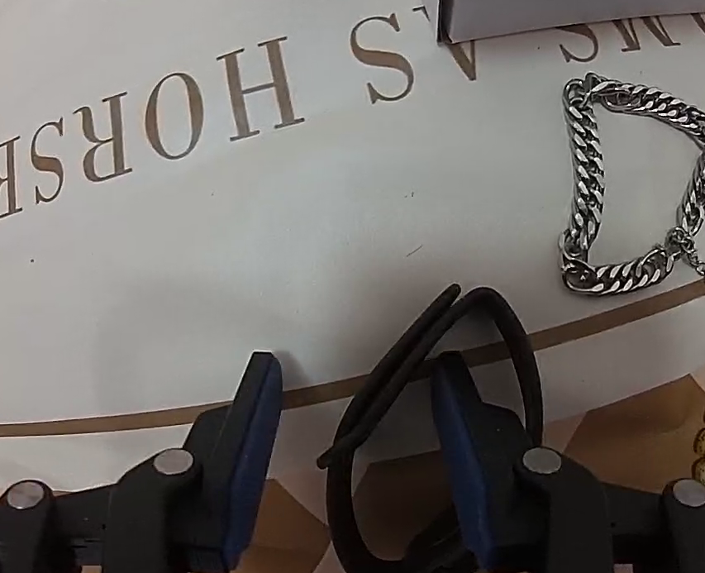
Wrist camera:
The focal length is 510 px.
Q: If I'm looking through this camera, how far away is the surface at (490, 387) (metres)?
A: Around 0.128 metres
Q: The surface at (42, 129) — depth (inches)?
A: Around 5.7 inches
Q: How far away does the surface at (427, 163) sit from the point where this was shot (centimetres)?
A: Around 13.2 centimetres
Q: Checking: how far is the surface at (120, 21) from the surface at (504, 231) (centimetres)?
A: Around 14.3 centimetres
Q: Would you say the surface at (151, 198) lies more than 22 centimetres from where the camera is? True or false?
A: False
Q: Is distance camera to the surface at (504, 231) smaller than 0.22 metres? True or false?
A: True
